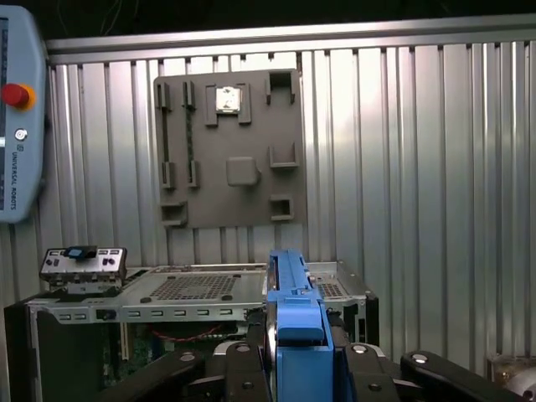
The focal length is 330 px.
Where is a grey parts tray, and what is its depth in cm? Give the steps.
Position in the image: (229, 134)
Edge pixels: (226, 72), (235, 225)
Size in the image = √((235 − 226)² + (225 − 72)²) = 153 px
True size ≈ 21.5 cm
Depth = focal length × true size / size in the image = 330 × 21.5 / 153 = 46.4 cm
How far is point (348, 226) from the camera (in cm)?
47.6
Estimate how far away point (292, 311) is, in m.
0.13
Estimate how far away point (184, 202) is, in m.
0.46
